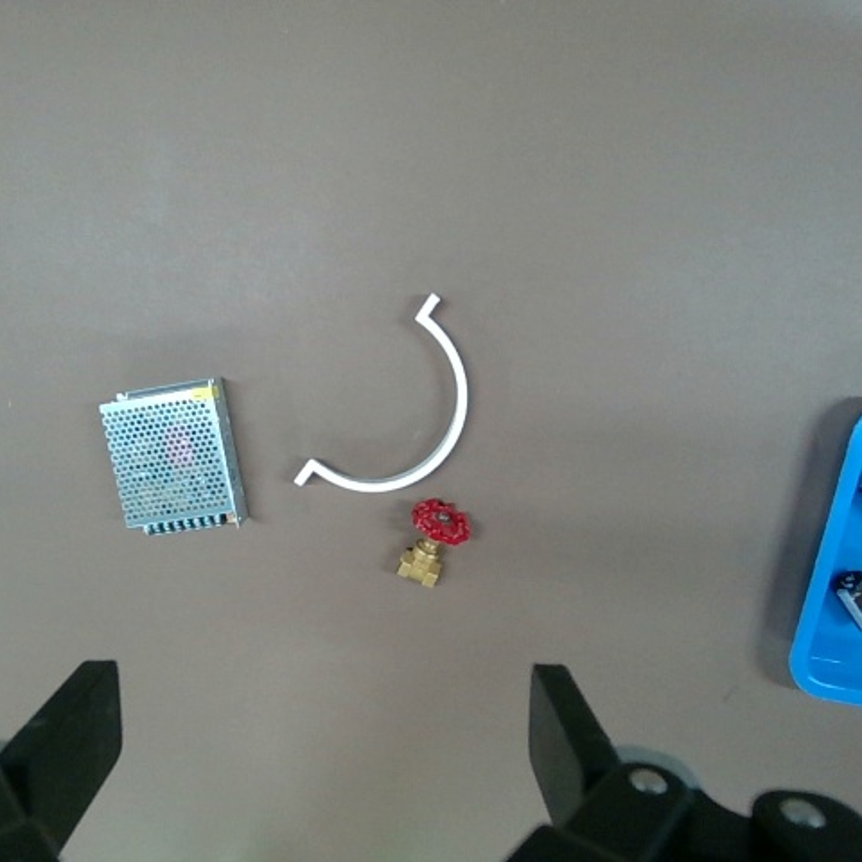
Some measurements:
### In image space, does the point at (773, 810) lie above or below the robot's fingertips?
below

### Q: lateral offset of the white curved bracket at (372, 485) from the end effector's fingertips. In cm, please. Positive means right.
1.3

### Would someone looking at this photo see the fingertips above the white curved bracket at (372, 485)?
no

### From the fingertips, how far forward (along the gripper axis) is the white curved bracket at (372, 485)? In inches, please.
17.0

